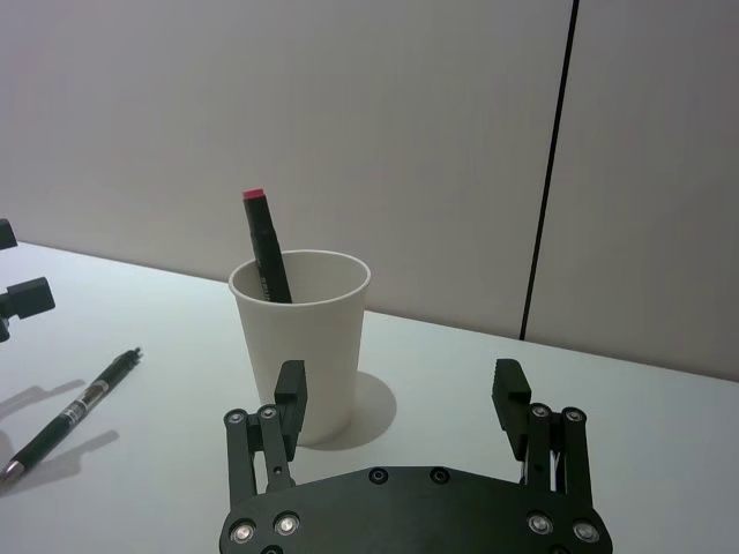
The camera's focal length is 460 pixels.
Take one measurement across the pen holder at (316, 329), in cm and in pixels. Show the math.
True size ≈ 12.8 cm
Edges: (292, 250), (340, 429)
Size in the image = √((340 - 292)² + (429 - 250)²) = 185 px
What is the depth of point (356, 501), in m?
0.11
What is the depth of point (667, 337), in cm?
38.8
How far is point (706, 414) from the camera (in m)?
0.34
